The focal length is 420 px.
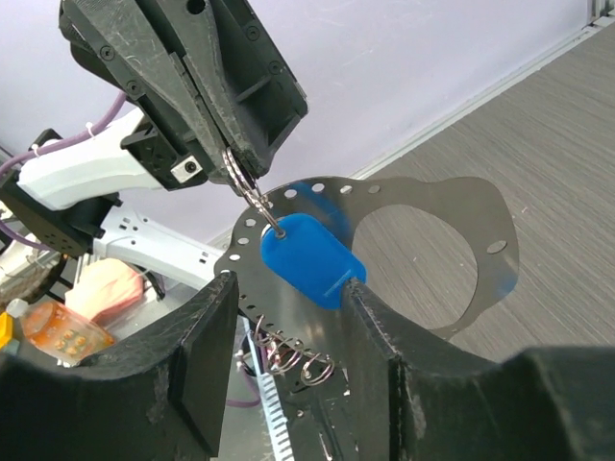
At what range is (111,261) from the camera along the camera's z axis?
3.288 ft

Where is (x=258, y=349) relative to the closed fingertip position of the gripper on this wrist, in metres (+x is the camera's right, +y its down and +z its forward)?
(-0.072, 0.170, 0.511)

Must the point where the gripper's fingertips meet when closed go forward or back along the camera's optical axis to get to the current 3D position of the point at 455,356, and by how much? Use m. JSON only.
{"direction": "back", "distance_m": 0.070}

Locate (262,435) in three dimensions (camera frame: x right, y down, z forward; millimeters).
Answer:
(-62, 283, 566)

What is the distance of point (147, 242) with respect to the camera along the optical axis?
0.506 m

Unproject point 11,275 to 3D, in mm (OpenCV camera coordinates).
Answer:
(-913, 138, 1242)

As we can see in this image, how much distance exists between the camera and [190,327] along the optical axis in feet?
0.309

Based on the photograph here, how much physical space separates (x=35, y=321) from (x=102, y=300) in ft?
0.628

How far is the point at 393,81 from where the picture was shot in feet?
2.568

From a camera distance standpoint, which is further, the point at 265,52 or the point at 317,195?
the point at 265,52

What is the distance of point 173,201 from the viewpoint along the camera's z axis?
0.817 meters

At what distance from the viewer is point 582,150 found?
61.2 centimetres

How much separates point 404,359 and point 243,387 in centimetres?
60.8

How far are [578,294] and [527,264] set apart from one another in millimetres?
68

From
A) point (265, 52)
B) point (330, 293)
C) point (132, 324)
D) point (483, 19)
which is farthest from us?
point (132, 324)

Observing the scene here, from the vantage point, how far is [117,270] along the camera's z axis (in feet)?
3.159

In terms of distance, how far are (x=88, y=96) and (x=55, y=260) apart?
2.863ft

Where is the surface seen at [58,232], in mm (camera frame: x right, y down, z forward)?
(-285, 3, 463)

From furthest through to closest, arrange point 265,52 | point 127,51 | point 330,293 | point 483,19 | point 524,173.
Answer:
point 483,19
point 524,173
point 265,52
point 127,51
point 330,293

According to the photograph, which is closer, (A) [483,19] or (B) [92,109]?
(B) [92,109]

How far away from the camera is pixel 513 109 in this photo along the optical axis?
28.51 inches

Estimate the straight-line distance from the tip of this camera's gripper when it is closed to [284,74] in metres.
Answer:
0.106

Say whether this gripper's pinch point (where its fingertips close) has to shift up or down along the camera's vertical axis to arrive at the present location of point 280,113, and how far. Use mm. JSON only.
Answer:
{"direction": "up", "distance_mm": 76}

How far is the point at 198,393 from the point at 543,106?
2.550 ft

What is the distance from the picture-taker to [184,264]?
0.510 m

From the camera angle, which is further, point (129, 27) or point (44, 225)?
point (44, 225)

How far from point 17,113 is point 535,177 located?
0.795m
